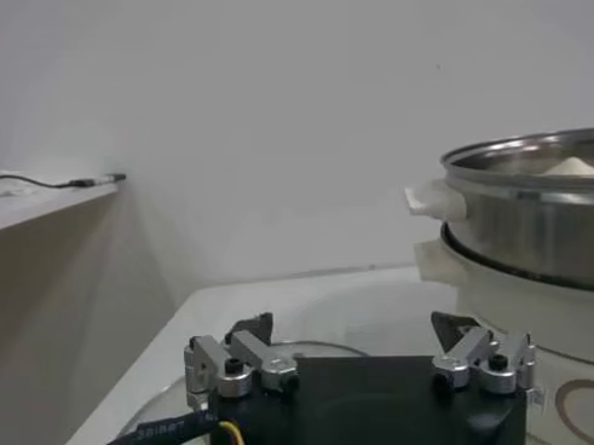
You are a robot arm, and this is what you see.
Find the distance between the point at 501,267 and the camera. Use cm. 27.6 cm.
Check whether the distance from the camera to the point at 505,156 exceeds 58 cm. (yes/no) No
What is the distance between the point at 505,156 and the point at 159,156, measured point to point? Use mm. approx 546 mm
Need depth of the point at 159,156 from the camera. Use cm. Estimated at 70.3 cm.
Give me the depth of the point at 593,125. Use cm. It's about 59.2 cm away.
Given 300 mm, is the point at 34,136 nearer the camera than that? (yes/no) No
